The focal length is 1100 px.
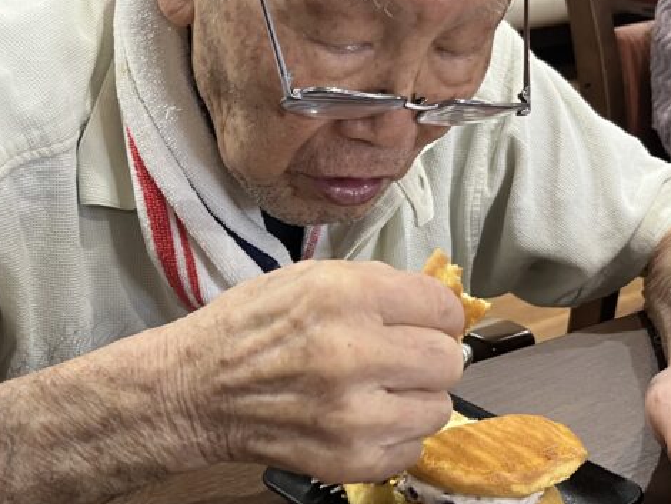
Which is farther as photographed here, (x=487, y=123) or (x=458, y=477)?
(x=487, y=123)

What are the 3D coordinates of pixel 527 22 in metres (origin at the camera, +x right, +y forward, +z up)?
(0.20, 1.17, 0.24)

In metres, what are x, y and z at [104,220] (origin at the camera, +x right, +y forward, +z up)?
(-0.22, 1.05, 0.03)

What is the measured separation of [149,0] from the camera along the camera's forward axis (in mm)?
1004

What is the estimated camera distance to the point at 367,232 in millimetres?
1176

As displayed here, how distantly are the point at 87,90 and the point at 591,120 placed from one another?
0.66 m

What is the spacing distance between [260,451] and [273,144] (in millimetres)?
295

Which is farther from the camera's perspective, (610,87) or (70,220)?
(610,87)

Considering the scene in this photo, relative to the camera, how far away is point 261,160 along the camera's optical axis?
37.7 inches

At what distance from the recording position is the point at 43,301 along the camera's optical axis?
1038 millimetres

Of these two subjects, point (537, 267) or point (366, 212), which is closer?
point (366, 212)

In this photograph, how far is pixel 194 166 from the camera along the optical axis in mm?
1020

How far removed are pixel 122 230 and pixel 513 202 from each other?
506 millimetres

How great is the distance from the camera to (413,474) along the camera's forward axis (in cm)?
79

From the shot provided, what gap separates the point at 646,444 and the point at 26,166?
1.96ft

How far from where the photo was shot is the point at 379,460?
73cm

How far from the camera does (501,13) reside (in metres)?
0.93

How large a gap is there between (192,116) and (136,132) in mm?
54

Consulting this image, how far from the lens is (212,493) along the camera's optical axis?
0.85 m

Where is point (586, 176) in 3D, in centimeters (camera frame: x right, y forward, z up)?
(30, 135, 9)

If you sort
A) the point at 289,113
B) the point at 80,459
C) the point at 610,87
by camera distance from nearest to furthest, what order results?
the point at 80,459, the point at 289,113, the point at 610,87

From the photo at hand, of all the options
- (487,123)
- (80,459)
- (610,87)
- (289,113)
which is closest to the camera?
(80,459)

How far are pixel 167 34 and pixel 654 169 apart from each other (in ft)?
2.32
